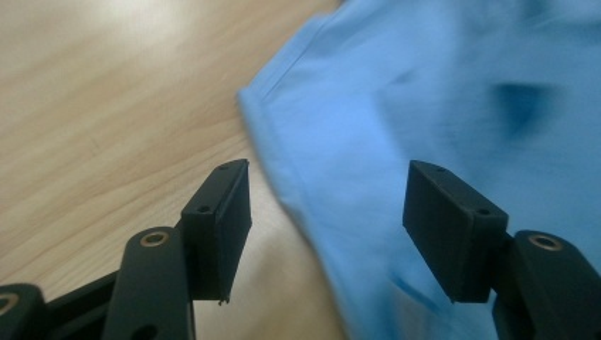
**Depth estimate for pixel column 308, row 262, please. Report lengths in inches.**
5.6 inches.

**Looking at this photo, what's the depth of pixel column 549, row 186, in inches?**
6.0 inches.

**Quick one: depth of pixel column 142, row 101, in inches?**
6.8 inches.

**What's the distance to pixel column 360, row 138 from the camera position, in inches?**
6.3 inches.

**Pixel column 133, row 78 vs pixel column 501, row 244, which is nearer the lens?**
Pixel column 501, row 244.

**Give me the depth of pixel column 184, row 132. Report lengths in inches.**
6.5 inches.

